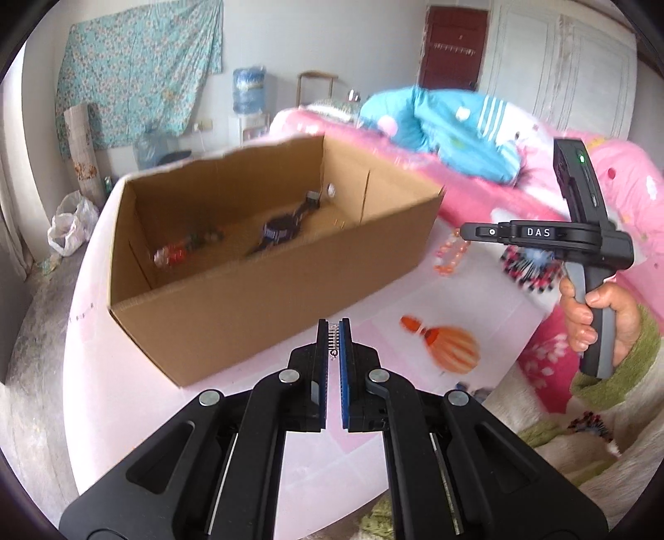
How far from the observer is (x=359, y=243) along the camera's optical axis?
0.194 m

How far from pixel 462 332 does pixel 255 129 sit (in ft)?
6.433

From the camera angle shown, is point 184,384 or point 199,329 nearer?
point 199,329

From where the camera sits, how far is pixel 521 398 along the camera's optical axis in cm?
21.7

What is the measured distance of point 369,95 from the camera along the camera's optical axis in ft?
7.339

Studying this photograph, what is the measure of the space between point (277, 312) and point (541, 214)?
643mm

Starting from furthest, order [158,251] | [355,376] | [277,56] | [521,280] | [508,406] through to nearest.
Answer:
[277,56]
[521,280]
[158,251]
[508,406]
[355,376]

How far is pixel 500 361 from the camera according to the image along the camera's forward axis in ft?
0.718

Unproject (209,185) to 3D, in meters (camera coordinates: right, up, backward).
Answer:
(-0.163, 0.104, -0.295)

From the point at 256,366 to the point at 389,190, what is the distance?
0.813ft

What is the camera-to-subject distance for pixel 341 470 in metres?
0.144

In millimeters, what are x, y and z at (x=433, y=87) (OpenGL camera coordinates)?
(1168, 2071, -2285)

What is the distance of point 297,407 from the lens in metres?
0.069

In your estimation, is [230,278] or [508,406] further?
[508,406]

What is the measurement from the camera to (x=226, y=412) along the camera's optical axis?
0.065 m

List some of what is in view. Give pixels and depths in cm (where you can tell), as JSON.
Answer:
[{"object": "water dispenser", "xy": [249, 96]}, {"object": "pink table", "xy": [379, 320], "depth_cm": 25.3}, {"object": "blue pillow", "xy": [452, 125], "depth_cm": 51.1}, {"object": "open cardboard box", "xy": [266, 291], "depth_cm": 16.4}]

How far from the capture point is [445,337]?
241 mm

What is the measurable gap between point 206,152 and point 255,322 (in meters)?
2.068
